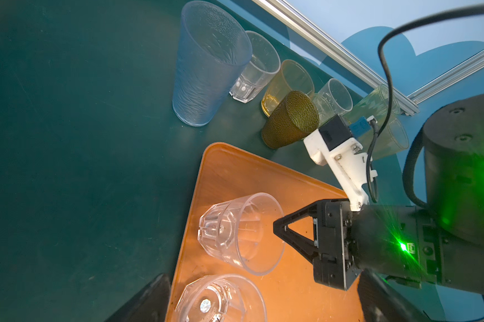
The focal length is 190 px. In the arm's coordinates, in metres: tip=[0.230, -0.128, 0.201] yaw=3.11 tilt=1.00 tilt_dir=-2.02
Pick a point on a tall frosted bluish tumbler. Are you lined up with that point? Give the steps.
Tall frosted bluish tumbler: pixel (215, 47)
Where the gripper would land, going straight down: (184, 268)
Gap right in the picture ≈ -0.017 m (measured in the arm's xy plane; from this camera angle, the point appears right of the landing spot)
Gap up in the picture ≈ 0.264 m
Picture right, in the arm's axes = (cos(yaw), sin(yaw)) = (cos(3.11), sin(3.11)) = (-1.000, 0.032)
Picture up, in the arm's axes = (-sin(yaw), cos(yaw)) = (-0.032, -1.000)
Move = gap right × picture right + gap up × picture up = -0.017 × (-1.000, 0.032) + 0.264 × (-0.032, -1.000) = (0.009, -0.265) m
Target = tip + move = (0.230, -0.128) + (0.009, -0.265) = (0.239, -0.393) m
Distance to move = √(0.009² + (-0.265)²) = 0.265 m
Lined up (within 0.02 m)? 0.265 ≥ 0.02, so no
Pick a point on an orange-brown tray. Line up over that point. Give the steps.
Orange-brown tray: pixel (236, 173)
Where the gripper would land, going straight down: (184, 268)
Gap right in the picture ≈ 0.064 m
Gap up in the picture ≈ 0.133 m
Picture right, in the arm's axes = (cos(yaw), sin(yaw)) = (cos(3.11), sin(3.11)) = (-1.000, 0.032)
Picture up, in the arm's axes = (-sin(yaw), cos(yaw)) = (-0.032, -1.000)
Move = gap right × picture right + gap up × picture up = 0.064 × (-1.000, 0.032) + 0.133 × (-0.032, -1.000) = (-0.068, -0.131) m
Target = tip + move = (0.230, -0.128) + (-0.068, -0.131) = (0.162, -0.259) m
Distance to move = √((-0.068)² + (-0.131)²) = 0.148 m
Lined up before moving (within 0.02 m)? 0.148 ≥ 0.02, so no
